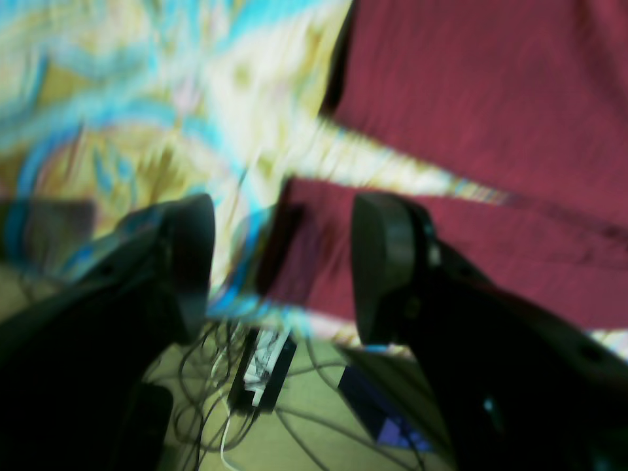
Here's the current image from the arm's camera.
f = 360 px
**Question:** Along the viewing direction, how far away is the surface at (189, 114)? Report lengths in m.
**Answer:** 0.129 m.

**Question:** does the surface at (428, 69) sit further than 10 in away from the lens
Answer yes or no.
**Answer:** No.

